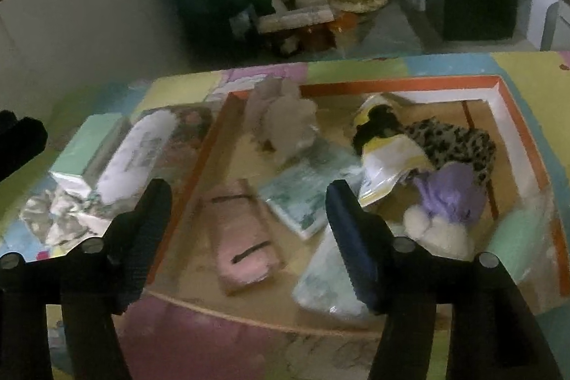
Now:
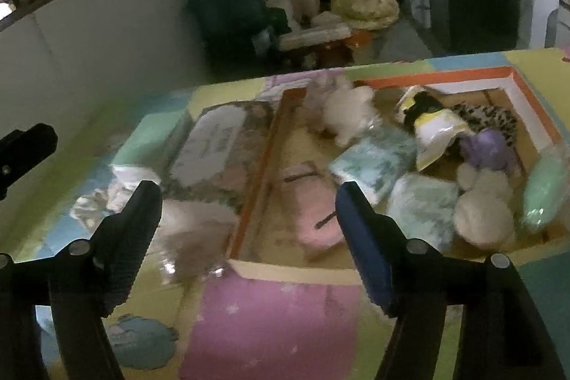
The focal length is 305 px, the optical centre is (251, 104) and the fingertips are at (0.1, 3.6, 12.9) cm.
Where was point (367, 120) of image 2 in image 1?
[307, 139]
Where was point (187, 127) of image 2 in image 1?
[122, 134]
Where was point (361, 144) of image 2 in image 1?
[298, 166]
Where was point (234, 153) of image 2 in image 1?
[156, 169]
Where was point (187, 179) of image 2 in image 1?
[109, 195]
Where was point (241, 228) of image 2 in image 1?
[162, 251]
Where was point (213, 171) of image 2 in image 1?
[134, 188]
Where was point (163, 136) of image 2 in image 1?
[97, 143]
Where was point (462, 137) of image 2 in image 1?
[417, 173]
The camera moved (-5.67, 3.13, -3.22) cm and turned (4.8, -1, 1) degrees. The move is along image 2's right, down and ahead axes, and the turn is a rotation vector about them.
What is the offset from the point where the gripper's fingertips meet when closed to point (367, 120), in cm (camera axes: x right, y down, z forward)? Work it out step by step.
In image 1: (307, 139)
Lens distortion: too large to triangulate
Depth ≈ 25.9 cm
Right of the camera ≈ 10.4 cm
Down from the camera ≈ 1.4 cm
From the fingertips = (right, down, depth) − fingertips = (10.4, 1.4, 25.9) − (0.1, 3.6, 12.9) = (10.3, -2.2, 13.0) cm
Between the fingers? no
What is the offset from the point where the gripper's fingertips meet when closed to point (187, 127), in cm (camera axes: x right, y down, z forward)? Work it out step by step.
In image 1: (122, 134)
Lens distortion: too large to triangulate
Depth ≈ 32.4 cm
Right of the camera = (x − centre x) × depth / focal length = (187 − 251) × 32.4 / 305 = -6.8 cm
Down from the camera = (y − centre y) × depth / focal length = (127 − 104) × 32.4 / 305 = 2.4 cm
From the fingertips = (right, down, depth) − fingertips = (-6.8, 2.4, 32.4) − (0.1, 3.6, 12.9) = (-6.9, -1.2, 19.5) cm
Between the fingers? no
